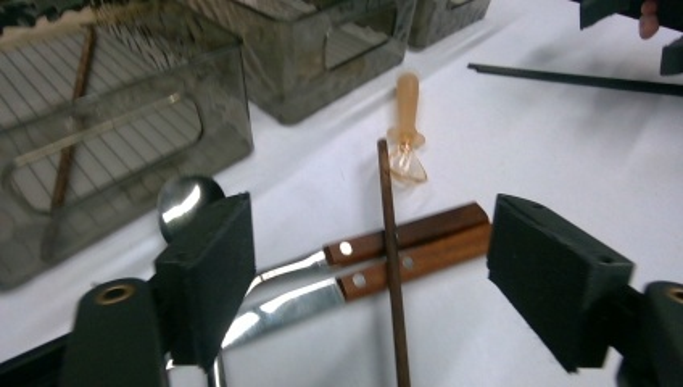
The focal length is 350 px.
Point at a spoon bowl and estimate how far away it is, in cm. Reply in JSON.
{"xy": [187, 200], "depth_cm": 18.7}
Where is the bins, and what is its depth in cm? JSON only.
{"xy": [121, 137], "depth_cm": 23.4}
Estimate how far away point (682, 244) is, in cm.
21.5
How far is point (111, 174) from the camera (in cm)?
21.2
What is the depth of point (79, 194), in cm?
20.1
